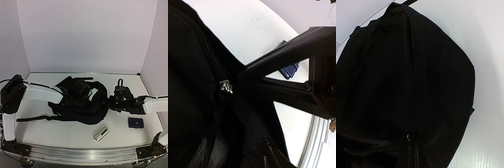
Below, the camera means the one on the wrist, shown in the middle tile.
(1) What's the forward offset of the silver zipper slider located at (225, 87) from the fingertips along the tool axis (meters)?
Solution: Looks like 0.023 m.
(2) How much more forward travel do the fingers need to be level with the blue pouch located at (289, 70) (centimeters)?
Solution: Approximately 20.1 cm.
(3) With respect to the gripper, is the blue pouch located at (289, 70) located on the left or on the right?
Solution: Looks like right.
